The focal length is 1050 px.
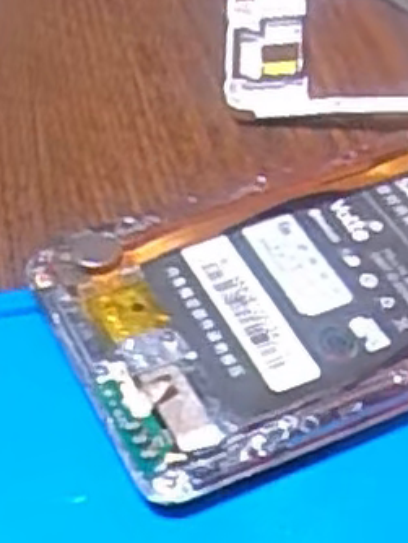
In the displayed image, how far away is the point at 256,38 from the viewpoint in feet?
0.97

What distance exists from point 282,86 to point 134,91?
3.8 cm

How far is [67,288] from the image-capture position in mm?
222

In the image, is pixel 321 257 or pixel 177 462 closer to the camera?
pixel 177 462

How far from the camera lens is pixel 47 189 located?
0.840 ft

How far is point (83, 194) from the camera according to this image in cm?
25.5

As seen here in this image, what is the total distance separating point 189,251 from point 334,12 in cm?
11.5

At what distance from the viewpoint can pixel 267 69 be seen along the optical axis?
28.6 cm

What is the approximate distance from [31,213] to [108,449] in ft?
0.25

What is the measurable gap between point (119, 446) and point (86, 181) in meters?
0.09

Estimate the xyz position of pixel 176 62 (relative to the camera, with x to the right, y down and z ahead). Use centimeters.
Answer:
(-0.7, -5.5, 29.4)

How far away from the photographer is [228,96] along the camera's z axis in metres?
0.28

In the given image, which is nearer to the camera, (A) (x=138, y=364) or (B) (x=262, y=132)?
(A) (x=138, y=364)

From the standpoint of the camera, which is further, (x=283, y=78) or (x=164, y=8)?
(x=164, y=8)

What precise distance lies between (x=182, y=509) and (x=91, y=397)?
0.03 m

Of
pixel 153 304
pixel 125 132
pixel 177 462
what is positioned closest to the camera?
pixel 177 462

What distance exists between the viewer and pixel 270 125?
0.27m

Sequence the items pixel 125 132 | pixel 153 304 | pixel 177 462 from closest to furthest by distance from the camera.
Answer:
pixel 177 462 → pixel 153 304 → pixel 125 132

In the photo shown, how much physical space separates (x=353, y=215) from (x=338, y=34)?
0.08 m

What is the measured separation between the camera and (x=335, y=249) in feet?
0.75

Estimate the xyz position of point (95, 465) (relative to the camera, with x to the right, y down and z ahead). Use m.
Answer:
(-0.020, 0.036, 0.194)

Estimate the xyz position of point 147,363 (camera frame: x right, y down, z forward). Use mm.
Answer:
(-11, 18, 204)

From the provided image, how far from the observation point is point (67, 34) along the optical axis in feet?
1.00
